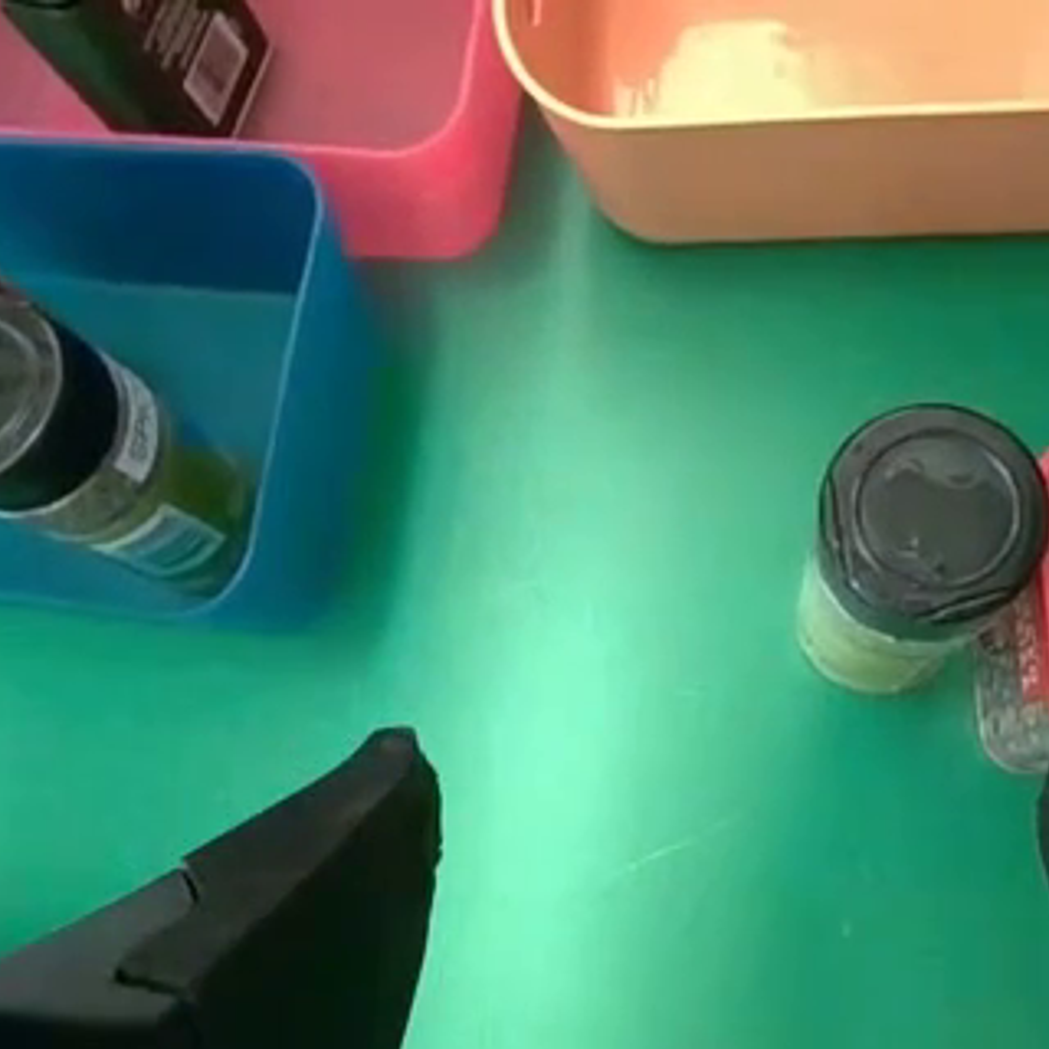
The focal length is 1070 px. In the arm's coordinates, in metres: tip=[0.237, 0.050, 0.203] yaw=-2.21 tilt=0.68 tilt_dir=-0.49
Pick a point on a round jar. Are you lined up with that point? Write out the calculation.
Round jar: pixel (922, 542)
Spot straight below the gripper: (770, 897)
Error right in the picture ≈ 0.034 m
Error up in the picture ≈ 0.059 m
Picture right, in the arm's axes = (cos(yaw), sin(yaw)) = (cos(-2.21), sin(-2.21)) = (-0.597, -0.803)
Picture up, in the arm's axes = (-sin(yaw), cos(yaw)) = (0.803, -0.597)
Move = error right × picture right + error up × picture up = 0.034 × (-0.597, -0.803) + 0.059 × (0.803, -0.597) = (0.027, -0.063) m
Goal = tip + move = (0.237, 0.050) + (0.027, -0.063) = (0.264, -0.013) m
Length of the move = √(0.027² + (-0.063)²) = 0.069 m
Lined up (within 0.02 m)? 0.069 ≥ 0.02, so no
